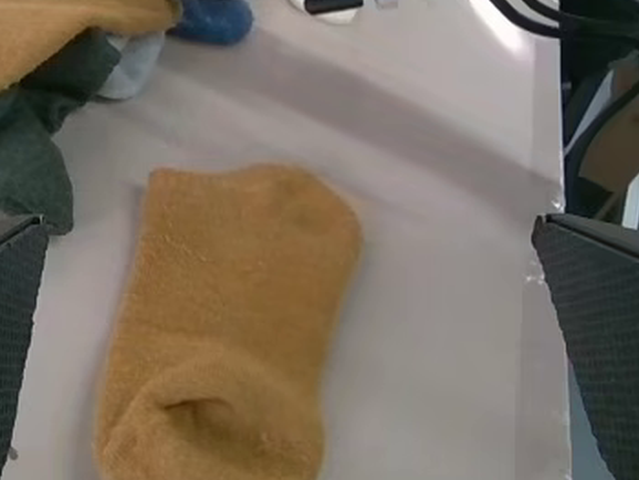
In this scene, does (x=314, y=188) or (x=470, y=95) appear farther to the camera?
(x=470, y=95)

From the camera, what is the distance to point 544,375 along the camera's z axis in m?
0.315

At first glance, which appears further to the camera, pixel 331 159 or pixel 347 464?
pixel 331 159

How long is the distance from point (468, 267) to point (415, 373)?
0.076 meters

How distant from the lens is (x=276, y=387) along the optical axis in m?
0.238

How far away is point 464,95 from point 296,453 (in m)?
0.299

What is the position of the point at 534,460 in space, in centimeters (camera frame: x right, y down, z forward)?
(7.7, 8.0, 28.0)

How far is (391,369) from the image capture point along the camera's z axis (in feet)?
0.941

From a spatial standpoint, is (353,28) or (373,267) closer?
(373,267)

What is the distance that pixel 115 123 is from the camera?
32.3 centimetres

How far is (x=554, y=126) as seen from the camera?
1.559 ft

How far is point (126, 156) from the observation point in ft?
1.021

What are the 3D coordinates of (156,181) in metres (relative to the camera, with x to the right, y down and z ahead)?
(-0.069, -0.025, 0.298)

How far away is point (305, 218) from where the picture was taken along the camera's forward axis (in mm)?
311

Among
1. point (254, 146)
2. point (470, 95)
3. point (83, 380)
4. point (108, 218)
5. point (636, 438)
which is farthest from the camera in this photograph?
point (470, 95)

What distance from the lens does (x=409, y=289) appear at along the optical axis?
1.056ft

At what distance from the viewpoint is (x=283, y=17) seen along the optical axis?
45.5cm

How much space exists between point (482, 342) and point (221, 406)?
134 millimetres

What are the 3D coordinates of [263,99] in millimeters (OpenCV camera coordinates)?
(-30, -75, 380)

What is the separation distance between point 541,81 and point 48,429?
1.379ft

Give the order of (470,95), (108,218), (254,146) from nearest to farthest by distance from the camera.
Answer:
(108,218), (254,146), (470,95)

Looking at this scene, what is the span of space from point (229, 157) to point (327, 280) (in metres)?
0.084
